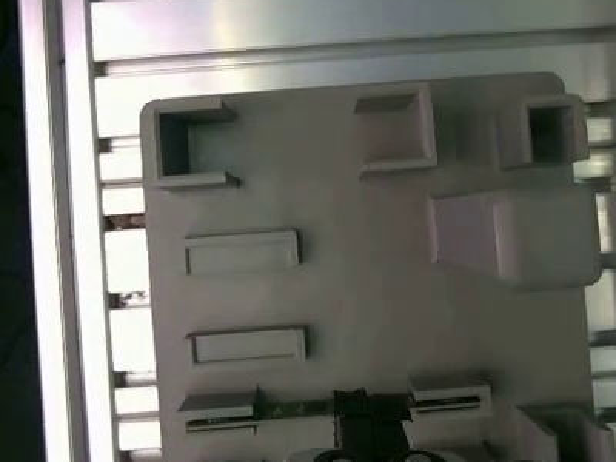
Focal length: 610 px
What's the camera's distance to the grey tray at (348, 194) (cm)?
30.4 cm.
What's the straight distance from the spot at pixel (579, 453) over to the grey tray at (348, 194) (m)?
0.162 m.
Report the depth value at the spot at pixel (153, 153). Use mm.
269 mm.
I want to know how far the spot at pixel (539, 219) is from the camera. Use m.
0.167 m.
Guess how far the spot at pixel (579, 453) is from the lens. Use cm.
28.5 cm.
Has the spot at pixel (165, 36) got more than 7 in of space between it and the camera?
Yes.
